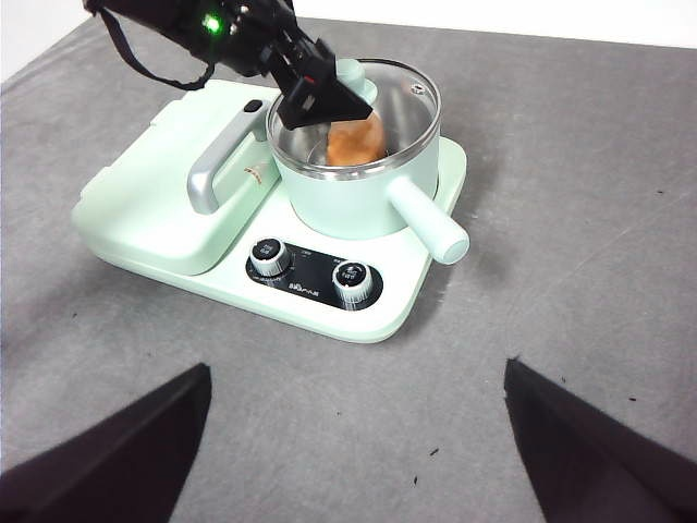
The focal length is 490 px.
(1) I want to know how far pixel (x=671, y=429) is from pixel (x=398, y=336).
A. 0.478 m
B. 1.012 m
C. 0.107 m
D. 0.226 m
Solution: D. 0.226 m
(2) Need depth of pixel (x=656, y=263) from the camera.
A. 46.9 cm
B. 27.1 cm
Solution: A. 46.9 cm
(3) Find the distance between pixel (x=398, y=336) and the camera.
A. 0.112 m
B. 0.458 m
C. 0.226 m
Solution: B. 0.458 m
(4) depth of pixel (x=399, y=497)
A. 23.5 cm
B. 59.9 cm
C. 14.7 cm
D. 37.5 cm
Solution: D. 37.5 cm
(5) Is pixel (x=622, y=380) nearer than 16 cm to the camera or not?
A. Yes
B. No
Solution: B. No
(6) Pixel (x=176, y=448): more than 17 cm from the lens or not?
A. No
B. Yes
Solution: A. No
